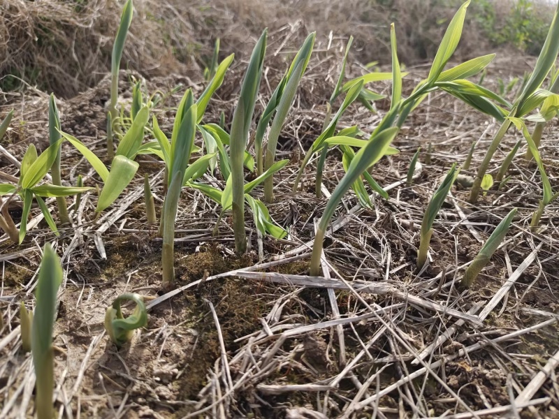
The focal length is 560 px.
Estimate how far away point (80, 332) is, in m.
0.46
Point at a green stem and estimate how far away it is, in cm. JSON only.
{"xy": [170, 232], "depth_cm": 48.1}
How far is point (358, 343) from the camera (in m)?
0.47
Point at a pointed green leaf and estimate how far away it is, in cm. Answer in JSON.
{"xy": [117, 181], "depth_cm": 46.5}
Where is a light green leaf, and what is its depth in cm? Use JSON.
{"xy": [212, 87], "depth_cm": 53.2}
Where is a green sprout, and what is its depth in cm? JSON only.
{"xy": [242, 140], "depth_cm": 48.2}
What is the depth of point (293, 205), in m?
0.62
